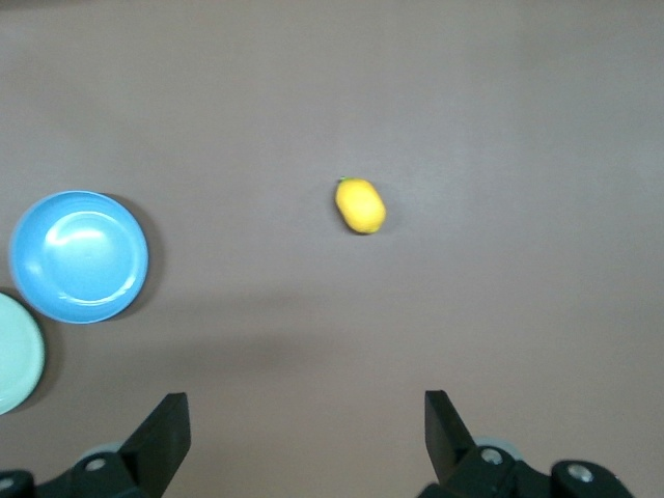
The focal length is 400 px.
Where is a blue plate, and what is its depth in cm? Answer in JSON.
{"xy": [79, 248], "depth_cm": 60.4}
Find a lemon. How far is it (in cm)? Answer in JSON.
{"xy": [360, 204], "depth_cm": 56.3}
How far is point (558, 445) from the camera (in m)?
0.64
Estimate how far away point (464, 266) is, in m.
0.63
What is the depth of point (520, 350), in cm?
63.3
